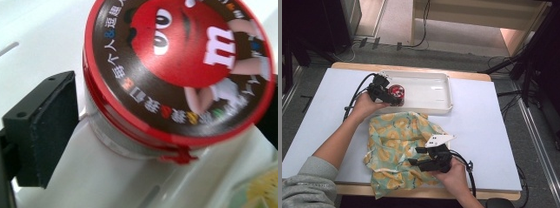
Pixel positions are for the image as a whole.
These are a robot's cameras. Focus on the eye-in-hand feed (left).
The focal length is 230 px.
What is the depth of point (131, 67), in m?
0.069
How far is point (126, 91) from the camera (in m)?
0.066
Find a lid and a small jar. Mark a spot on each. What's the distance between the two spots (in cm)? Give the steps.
Lid: pixel (178, 43), depth ≈ 7.3 cm
Small jar: pixel (172, 65), depth ≈ 7.0 cm
Offset in the image plane ≈ 0.8 cm
Depth offset = 7.3 - 7.0 = 0.3 cm
Straight-line distance = √(offset in the image plane² + depth offset²) = √(0.8² + 0.3²) = 0.9 cm
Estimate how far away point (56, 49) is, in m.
0.149
